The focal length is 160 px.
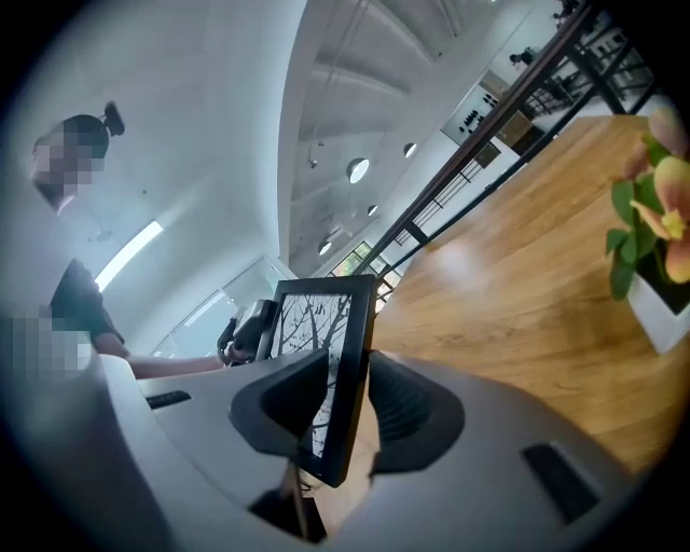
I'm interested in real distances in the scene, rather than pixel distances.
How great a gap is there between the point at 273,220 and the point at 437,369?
2.325 metres

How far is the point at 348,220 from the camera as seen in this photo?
5.657 meters

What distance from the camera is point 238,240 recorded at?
2.523 m

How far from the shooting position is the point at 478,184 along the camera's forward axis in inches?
142.49

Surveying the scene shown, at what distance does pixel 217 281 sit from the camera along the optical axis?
2.223 m

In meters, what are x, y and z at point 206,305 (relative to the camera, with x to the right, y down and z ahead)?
(-2.330, 0.553, 2.184)

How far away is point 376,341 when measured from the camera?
19.07 inches

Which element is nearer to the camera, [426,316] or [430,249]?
[426,316]

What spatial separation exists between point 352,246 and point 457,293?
19.517 feet

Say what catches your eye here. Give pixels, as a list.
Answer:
- plant (652,249)

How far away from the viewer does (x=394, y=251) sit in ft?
20.325

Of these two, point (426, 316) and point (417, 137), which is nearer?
point (426, 316)

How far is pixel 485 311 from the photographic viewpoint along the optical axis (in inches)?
8.52

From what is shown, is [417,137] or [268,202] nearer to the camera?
[268,202]

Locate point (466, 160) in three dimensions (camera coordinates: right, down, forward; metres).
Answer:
(0.531, -0.500, 0.541)

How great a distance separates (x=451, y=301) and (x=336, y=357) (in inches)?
12.52

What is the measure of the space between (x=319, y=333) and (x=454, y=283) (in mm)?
372

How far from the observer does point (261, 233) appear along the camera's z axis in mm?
2710
